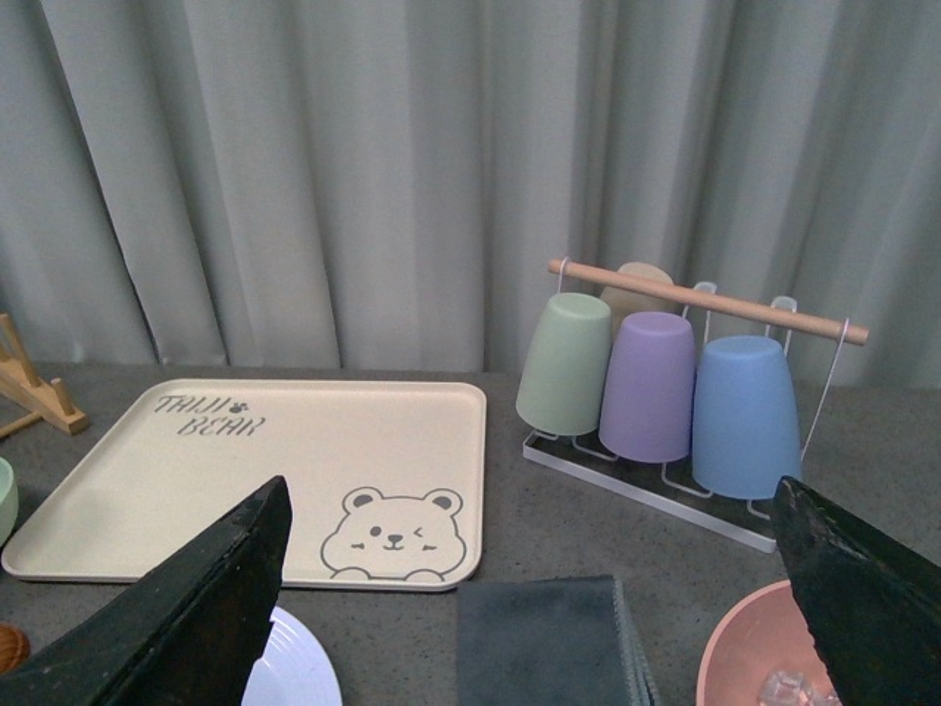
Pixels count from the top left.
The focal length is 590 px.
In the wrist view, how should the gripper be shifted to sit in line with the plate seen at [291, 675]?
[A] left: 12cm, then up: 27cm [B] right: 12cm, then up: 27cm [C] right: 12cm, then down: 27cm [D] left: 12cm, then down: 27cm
D
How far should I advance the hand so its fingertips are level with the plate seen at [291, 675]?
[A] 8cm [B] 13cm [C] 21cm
B
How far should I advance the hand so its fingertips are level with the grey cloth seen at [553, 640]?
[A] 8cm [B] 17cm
B
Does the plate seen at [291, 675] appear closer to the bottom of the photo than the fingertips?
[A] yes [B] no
A
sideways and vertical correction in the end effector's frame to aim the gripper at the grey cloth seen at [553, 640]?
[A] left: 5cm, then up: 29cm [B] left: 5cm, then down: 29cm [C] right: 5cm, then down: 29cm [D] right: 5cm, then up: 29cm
C
